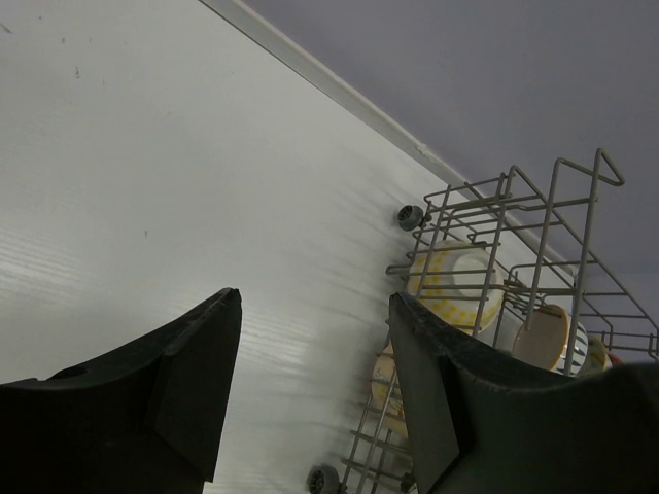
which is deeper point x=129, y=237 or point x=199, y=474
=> Point x=129, y=237.
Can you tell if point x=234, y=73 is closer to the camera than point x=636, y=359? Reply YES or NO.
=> YES.
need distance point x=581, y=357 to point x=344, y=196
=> Approximately 13.5 inches.
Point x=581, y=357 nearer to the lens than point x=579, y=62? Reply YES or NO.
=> NO.
